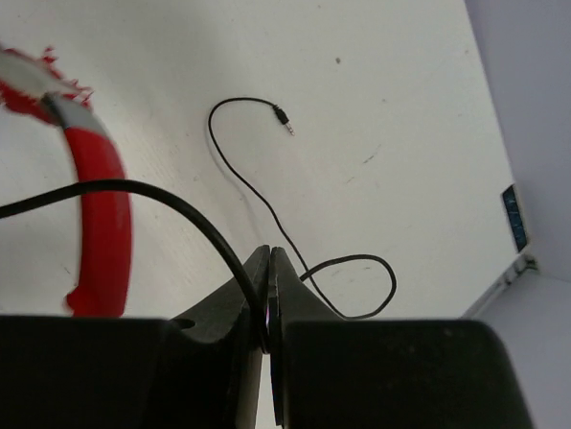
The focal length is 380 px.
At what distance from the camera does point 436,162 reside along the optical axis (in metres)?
0.48

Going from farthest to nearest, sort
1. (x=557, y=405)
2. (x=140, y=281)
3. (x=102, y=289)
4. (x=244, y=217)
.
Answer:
1. (x=557, y=405)
2. (x=244, y=217)
3. (x=140, y=281)
4. (x=102, y=289)

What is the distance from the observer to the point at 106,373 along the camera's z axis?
0.100 feet

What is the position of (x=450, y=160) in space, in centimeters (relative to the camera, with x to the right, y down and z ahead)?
(21.8, -7.1, 49.3)

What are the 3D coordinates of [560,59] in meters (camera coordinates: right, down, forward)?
(0.317, -0.179, 0.426)

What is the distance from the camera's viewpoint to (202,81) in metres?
0.34

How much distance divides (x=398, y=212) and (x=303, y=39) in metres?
0.23

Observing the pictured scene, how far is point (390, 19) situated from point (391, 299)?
1.088ft

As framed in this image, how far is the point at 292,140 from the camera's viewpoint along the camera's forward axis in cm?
38.3

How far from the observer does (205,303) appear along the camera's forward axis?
89 millimetres

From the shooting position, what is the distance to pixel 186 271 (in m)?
0.34

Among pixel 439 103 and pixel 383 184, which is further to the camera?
pixel 439 103

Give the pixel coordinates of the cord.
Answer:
(252, 185)

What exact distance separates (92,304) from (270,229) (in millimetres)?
264

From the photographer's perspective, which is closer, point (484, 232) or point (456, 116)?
point (456, 116)

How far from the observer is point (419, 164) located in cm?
46.7

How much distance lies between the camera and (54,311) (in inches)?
11.74

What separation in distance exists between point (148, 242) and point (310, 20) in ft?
0.88
